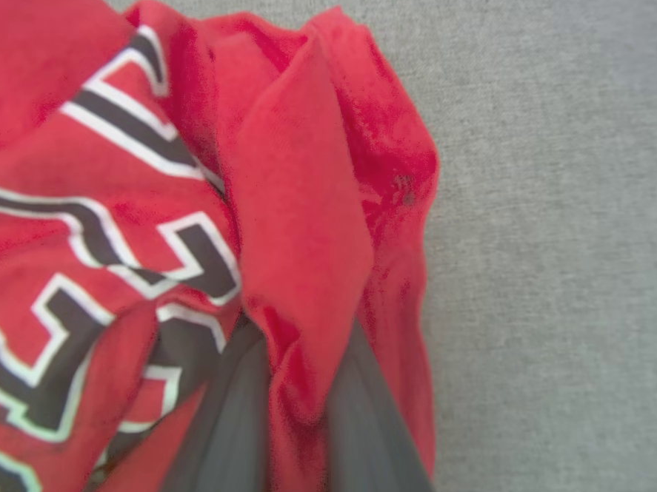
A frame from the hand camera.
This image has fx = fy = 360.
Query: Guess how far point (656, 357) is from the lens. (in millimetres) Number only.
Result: 104
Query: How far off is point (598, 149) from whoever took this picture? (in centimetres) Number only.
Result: 11.6
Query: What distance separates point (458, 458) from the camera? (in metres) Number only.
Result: 0.105
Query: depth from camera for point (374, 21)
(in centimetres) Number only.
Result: 13.3
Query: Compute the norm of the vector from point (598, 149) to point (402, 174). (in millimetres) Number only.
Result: 65
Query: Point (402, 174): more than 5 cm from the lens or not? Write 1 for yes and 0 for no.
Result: 1
